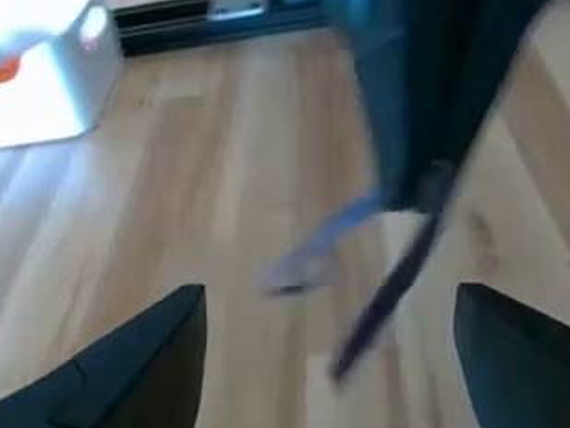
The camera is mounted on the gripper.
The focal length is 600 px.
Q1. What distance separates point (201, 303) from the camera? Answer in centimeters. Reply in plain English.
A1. It's about 9.8 cm away.

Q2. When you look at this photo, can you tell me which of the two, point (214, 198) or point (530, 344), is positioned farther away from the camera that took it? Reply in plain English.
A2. Point (214, 198) lies farther out.

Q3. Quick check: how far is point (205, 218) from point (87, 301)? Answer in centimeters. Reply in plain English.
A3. It comes to 8.5 cm.

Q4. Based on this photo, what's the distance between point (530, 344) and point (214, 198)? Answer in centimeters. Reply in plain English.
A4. ~31.6 cm

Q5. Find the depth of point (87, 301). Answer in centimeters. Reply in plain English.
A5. 33.7 cm from the camera.

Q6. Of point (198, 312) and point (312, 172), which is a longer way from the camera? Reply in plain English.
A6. That's point (312, 172).

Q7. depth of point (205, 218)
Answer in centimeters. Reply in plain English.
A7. The depth is 37.1 cm.

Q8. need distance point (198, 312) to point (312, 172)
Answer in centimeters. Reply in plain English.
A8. Looks like 29.8 cm.

